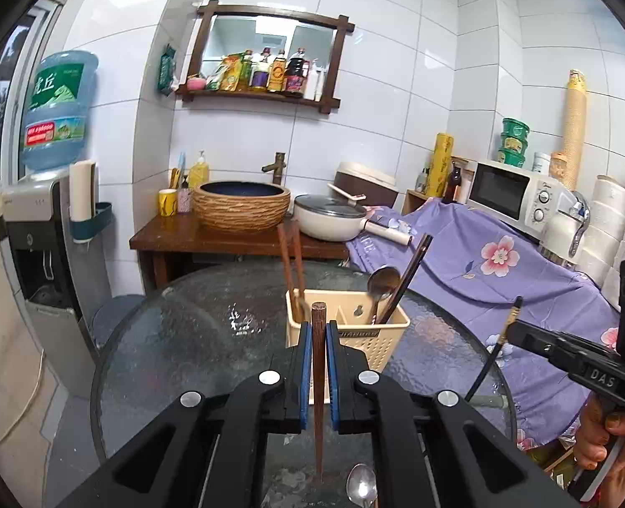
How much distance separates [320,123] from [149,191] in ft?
2.748

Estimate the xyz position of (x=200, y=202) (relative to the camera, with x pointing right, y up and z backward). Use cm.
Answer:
(-38.8, 18.0, -81.7)

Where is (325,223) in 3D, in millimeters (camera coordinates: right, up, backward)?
(43, 105, -883)

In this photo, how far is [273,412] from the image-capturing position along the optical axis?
0.221 feet

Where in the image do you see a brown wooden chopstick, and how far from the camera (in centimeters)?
(318,382), 13.1 centimeters

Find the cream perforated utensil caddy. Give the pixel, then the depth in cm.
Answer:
(374, 340), 27.9 cm

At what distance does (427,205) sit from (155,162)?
1.262 metres

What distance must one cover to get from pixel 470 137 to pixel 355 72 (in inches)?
27.33

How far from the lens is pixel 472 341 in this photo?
493 mm

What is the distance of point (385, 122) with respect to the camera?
1.192m

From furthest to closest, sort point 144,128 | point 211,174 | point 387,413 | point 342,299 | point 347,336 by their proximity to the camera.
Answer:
point 211,174
point 144,128
point 342,299
point 347,336
point 387,413

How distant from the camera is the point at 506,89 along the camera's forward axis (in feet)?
2.678

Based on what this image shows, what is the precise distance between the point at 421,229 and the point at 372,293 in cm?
83.2

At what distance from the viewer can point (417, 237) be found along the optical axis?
0.936 metres

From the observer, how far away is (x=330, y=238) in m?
0.918

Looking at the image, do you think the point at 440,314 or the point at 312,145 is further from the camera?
the point at 312,145

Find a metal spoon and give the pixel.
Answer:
(362, 488)

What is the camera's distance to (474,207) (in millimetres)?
999

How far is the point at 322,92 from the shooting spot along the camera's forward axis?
1049 mm

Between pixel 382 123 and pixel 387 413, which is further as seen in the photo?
pixel 382 123
